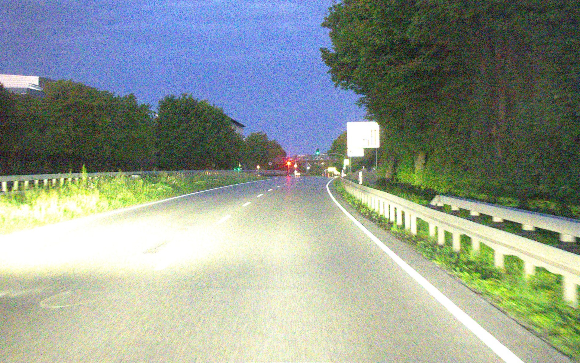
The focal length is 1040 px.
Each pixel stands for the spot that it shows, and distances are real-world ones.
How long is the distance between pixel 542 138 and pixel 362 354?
12857 mm

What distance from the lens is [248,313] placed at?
10.4m

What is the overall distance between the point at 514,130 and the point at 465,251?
716 centimetres

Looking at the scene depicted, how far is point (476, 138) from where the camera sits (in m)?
29.4

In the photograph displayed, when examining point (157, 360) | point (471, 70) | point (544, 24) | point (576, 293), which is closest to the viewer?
point (157, 360)

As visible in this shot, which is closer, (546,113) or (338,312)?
(338,312)

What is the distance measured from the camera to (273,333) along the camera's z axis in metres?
9.27

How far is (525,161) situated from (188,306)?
543 inches

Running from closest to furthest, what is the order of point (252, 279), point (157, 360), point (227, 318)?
1. point (157, 360)
2. point (227, 318)
3. point (252, 279)

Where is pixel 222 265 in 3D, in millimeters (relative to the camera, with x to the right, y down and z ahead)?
(-979, 1290, 15438)

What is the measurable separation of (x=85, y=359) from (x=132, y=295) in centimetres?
383

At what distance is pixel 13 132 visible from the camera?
6889cm

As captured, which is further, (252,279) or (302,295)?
(252,279)

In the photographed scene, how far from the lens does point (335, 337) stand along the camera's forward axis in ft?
29.5

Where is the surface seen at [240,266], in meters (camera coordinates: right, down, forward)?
(-0.71, 1.29, 15.23)

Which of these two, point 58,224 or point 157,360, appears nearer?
point 157,360

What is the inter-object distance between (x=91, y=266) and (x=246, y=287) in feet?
10.5

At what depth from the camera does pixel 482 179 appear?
28.1m

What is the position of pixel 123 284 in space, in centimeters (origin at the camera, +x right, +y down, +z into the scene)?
(-205, 132, 1292)

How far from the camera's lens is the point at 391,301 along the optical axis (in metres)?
11.5

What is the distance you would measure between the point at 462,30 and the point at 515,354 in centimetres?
1830

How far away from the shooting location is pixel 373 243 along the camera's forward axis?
19.6m

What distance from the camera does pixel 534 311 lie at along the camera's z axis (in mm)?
10670
